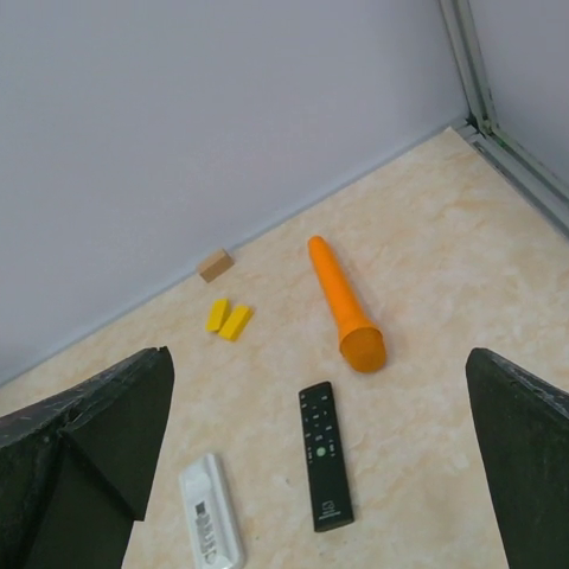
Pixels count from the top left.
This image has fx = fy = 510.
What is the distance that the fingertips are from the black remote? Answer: 15.4 in
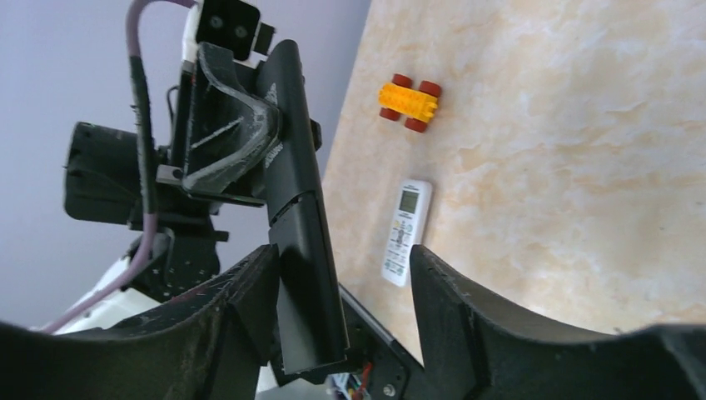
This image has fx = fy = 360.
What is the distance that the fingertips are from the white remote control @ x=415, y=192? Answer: 11.9 in
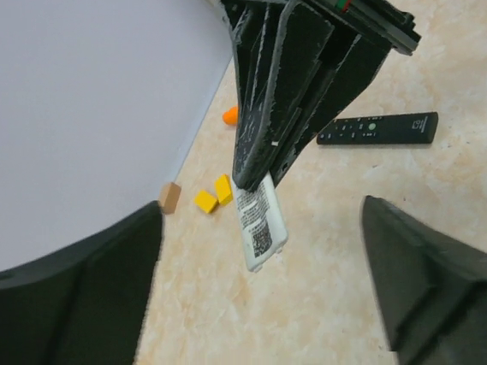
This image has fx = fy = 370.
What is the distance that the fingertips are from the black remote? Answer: 12.3 in
